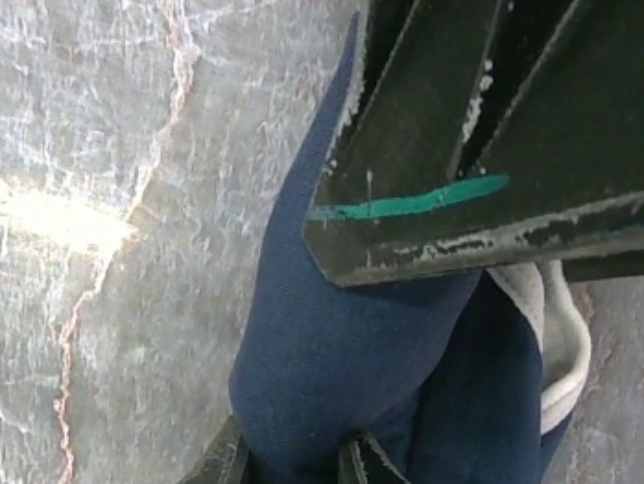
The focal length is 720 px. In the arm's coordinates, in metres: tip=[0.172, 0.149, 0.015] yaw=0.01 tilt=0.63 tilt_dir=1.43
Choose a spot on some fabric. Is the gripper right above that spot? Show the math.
Fabric: pixel (425, 364)
Where the gripper would land: (295, 438)
Offset right in the picture ~ 0.020 m
Offset up in the picture ~ 0.021 m
Picture right, in the arm's axes = (cos(yaw), sin(yaw)) = (cos(0.01), sin(0.01)) = (1.000, 0.010)
Picture up, in the arm's axes = (-sin(yaw), cos(yaw)) = (-0.010, 1.000)
Move = offset right * picture right + offset up * picture up = 0.020 * (1.000, 0.010) + 0.021 * (-0.010, 1.000) = (0.020, 0.021) m
Goal = tip + move = (0.172, 0.149) + (0.020, 0.021) = (0.192, 0.170) m
Length of the move = sqrt(0.020**2 + 0.021**2) = 0.029 m
Lined up (within 0.02 m)? 0.029 >= 0.02, so no
